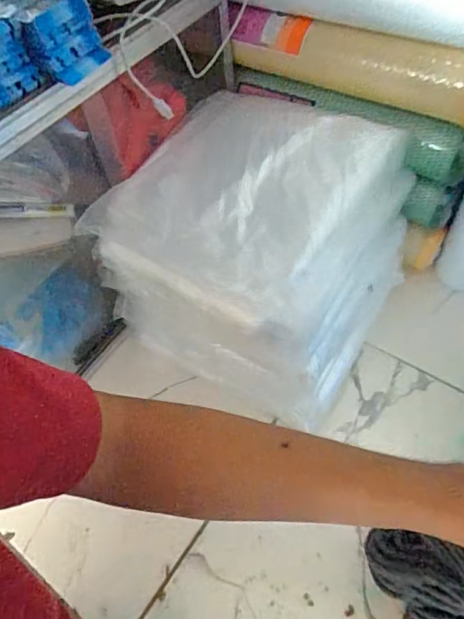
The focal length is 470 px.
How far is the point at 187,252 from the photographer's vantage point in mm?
428

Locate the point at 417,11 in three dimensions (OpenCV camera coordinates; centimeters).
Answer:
(16.1, -25.8, 39.7)

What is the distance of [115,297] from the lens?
20.67 inches

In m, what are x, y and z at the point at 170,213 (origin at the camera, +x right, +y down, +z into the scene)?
(-0.059, -0.091, 0.446)

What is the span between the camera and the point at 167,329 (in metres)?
0.519

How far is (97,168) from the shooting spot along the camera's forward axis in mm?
502

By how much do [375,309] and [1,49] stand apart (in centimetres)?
42.5

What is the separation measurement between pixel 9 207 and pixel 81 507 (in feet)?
1.052

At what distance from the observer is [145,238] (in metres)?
0.442

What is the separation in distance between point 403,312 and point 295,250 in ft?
1.017

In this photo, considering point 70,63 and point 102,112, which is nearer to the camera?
point 70,63

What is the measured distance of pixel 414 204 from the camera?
0.537m

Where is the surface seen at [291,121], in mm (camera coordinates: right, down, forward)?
(60, -191, 468)

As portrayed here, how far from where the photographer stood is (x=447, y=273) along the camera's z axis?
1.967 ft

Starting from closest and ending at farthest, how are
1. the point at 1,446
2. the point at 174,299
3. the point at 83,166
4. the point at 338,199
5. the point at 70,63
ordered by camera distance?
the point at 1,446 < the point at 70,63 < the point at 338,199 < the point at 174,299 < the point at 83,166

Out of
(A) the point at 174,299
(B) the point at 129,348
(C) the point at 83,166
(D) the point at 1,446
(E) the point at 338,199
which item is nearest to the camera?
(D) the point at 1,446

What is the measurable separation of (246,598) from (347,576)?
0.094 meters

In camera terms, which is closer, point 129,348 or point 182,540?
point 182,540

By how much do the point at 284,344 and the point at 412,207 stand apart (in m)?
0.252

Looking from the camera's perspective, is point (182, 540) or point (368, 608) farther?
point (182, 540)

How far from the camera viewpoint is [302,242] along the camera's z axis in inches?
15.50

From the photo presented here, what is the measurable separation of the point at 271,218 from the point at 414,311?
0.312 m

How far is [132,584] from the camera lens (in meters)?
0.449
